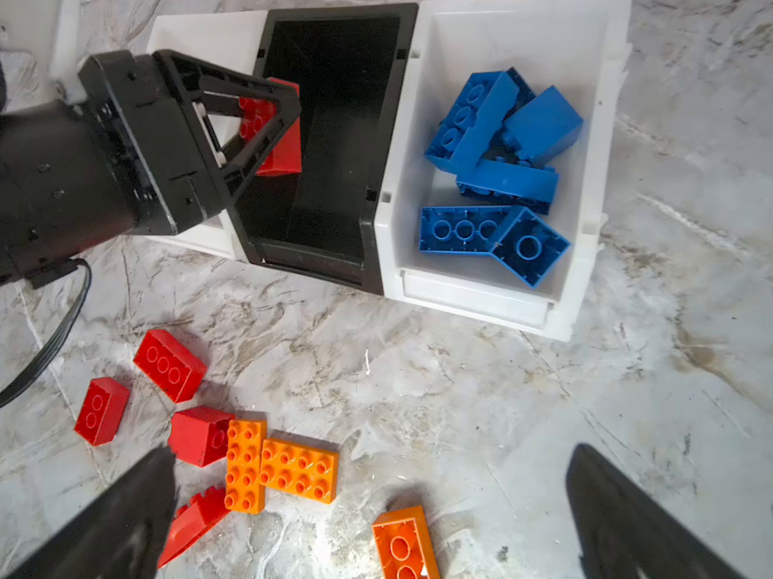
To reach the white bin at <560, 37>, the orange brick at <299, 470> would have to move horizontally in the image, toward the right.
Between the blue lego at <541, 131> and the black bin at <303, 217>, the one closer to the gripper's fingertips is the blue lego.
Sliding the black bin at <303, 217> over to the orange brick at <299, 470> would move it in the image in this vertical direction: down.
